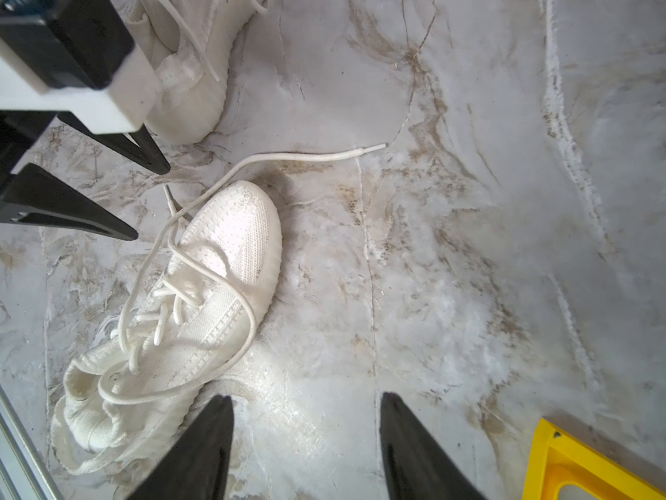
(1) What's the depth of the surface at (279, 125) in this frame? Use cm. Number only.
Solution: 24.5
(2) Tell me the distance from the viewpoint to the surface at (547, 202). Use cm. Number only.
Solution: 20.2
(3) The surface at (52, 248) or the surface at (596, 459), farther from camera?
Solution: surface at (52, 248)
(4) What's the depth of the surface at (13, 390) in this frame? Use cm. Number only.
Solution: 27.9
